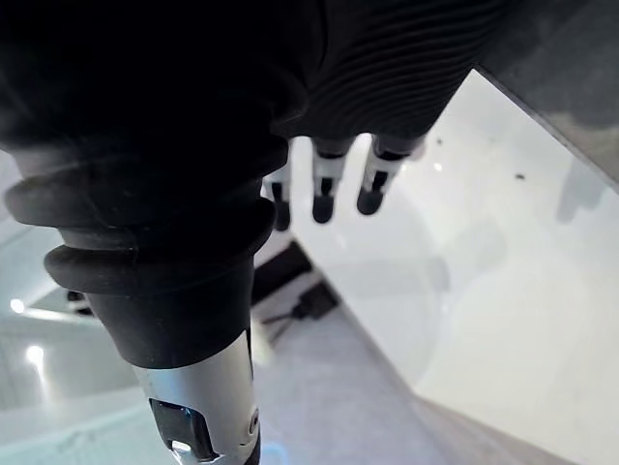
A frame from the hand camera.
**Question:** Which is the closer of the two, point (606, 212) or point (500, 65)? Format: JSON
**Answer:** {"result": "point (500, 65)"}

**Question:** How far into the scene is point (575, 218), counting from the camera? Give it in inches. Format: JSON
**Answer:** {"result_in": 6.9}

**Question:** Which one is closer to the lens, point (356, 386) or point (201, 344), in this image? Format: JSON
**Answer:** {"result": "point (201, 344)"}

